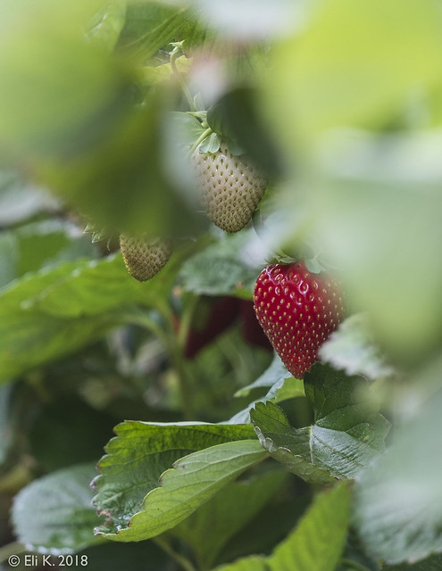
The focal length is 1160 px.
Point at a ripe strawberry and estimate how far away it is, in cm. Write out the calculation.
Position in the image: (297, 312)
Edges: (291, 263), (302, 376)
Size in pixels = √((302 - 291)² + (376 - 263)²) = 114 px
Physical size ≈ 4.2 cm
Distance from the camera = focal length × physical size / size in pixels = 1160 × 4.2 / 114 = 42.7 cm
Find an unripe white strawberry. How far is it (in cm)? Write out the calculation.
Position in the image: (228, 187)
Edges: (213, 153), (244, 226)
Size in pixels = √((244 - 213)² + (226 - 153)²) = 79 px
Physical size ≈ 2.7 cm
Distance from the camera = focal length × physical size / size in pixels = 1160 × 2.7 / 79 = 39.6 cm
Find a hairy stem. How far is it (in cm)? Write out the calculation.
Position in the image: (181, 79)
Edges: (171, 52), (193, 111)
Size in pixels = √((193 - 171)² + (111 - 52)²) = 63 px
Physical size ≈ 2.1 cm
Distance from the camera = focal length × physical size / size in pixels = 1160 × 2.1 / 63 = 38.7 cm
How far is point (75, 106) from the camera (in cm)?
26.0
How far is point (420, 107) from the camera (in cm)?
25.4
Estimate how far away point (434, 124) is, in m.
0.256
